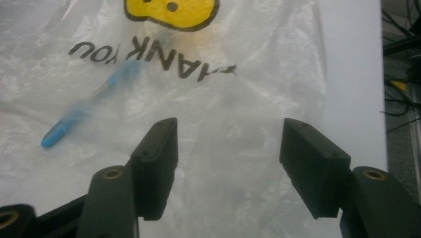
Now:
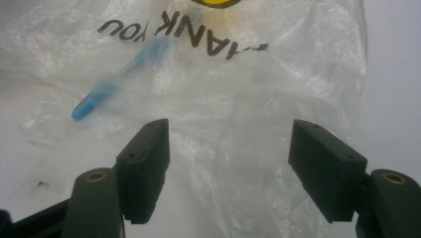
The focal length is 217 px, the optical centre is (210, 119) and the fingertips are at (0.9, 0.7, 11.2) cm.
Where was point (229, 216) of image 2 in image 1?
out of view
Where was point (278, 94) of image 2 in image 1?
[243, 121]
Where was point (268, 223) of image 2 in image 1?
out of view
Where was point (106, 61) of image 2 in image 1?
[77, 85]
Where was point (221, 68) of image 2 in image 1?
[192, 91]
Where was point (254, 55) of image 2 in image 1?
[223, 77]
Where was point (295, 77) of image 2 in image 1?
[262, 98]
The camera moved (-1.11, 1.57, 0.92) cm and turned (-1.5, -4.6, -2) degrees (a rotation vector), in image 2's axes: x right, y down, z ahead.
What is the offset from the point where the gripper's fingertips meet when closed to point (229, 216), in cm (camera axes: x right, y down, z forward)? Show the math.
Same point in image 1: out of view, so can't triangulate
Depth ~ 14.8 cm
Right of the camera = (x - centre x) * depth / focal length = (229 - 210) * 14.8 / 217 = 1.3 cm
Down from the camera = (y - centre y) * depth / focal length = (216 - 119) * 14.8 / 217 = 6.6 cm
From the fingertips = (right, down, depth) - fingertips = (1.3, 6.6, 14.8) - (0.9, 0.7, 11.2) = (0.4, 5.9, 3.6) cm
Between the fingers? no
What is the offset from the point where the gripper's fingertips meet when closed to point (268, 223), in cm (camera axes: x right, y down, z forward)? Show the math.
Same point in image 1: out of view, so can't triangulate
Depth ~ 14.5 cm
Right of the camera ~ 3.9 cm
Down from the camera ~ 7.1 cm
From the fingertips = (right, down, depth) - fingertips = (3.9, 7.1, 14.5) - (0.9, 0.7, 11.2) = (3.0, 6.4, 3.3) cm
Between the fingers? no
